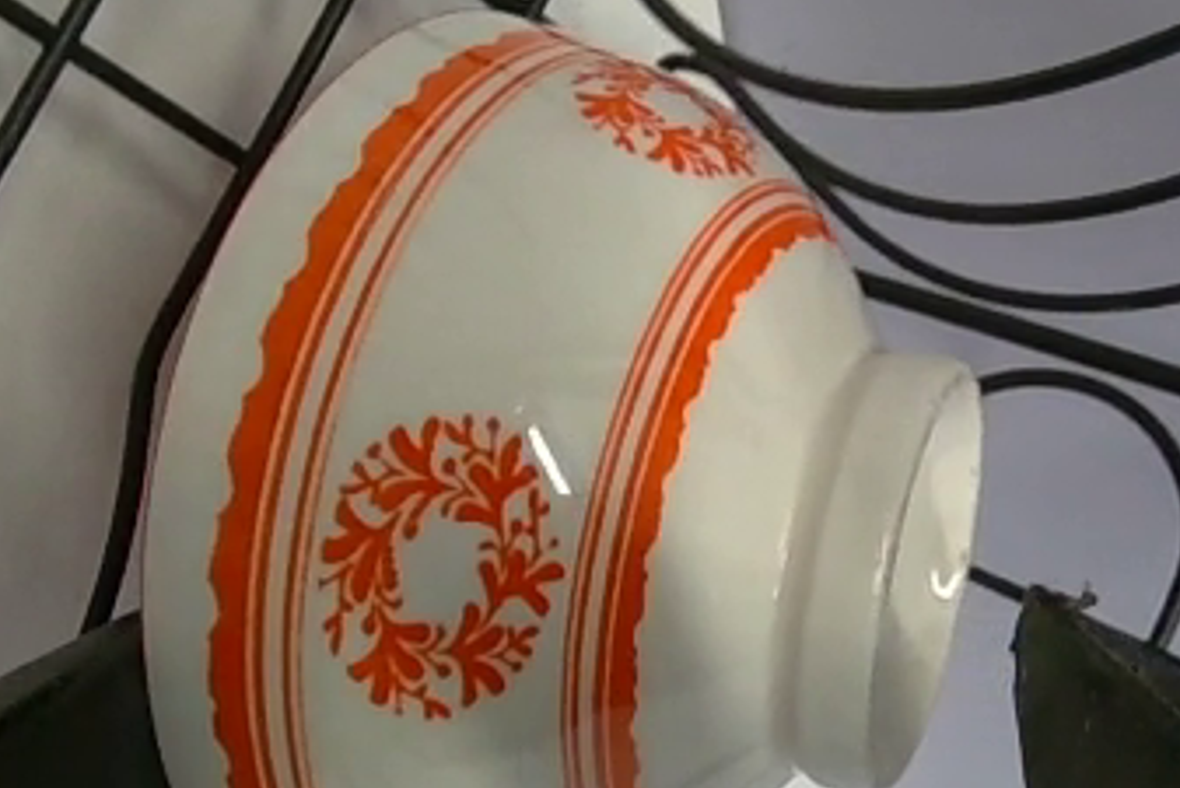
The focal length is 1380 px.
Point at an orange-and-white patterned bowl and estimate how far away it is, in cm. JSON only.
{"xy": [558, 520], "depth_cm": 11.5}
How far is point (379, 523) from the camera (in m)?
0.11
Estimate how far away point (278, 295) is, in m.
0.12
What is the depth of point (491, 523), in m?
0.11
